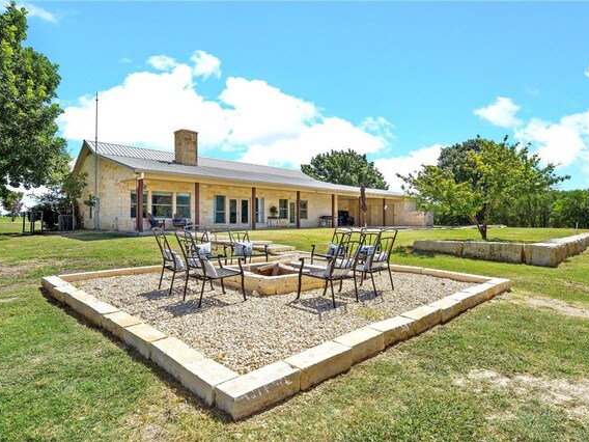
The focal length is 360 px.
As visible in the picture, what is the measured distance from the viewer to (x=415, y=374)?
2822 millimetres

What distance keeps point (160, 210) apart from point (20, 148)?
6.12 metres

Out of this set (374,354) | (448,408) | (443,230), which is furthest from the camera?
(443,230)

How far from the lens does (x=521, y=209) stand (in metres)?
25.3

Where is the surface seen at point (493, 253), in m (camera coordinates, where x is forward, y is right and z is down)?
(9.07, 5.03, 0.83)

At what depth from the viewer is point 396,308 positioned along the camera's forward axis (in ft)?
15.1

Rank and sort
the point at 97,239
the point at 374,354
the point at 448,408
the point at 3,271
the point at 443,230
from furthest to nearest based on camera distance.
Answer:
the point at 443,230 > the point at 97,239 > the point at 3,271 > the point at 374,354 > the point at 448,408

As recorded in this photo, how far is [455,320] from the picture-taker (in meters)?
4.22

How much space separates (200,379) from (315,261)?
6730 mm

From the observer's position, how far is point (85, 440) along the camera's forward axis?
2.02 meters

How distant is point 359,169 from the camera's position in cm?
4592

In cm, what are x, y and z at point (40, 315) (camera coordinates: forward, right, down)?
(434, -300, 112)

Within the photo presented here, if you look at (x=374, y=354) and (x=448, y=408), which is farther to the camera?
(x=374, y=354)

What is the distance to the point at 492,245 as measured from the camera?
908 cm

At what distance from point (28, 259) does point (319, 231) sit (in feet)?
40.2

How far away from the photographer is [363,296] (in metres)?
5.29

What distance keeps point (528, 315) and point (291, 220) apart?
19.9 meters

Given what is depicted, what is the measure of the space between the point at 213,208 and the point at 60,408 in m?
17.9

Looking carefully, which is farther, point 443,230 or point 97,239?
point 443,230

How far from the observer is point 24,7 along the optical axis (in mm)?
17685

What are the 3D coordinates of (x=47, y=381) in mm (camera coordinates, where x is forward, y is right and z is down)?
(2687, -1811, 1174)

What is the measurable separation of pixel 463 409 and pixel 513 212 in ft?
91.0

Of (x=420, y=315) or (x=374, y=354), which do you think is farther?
(x=420, y=315)
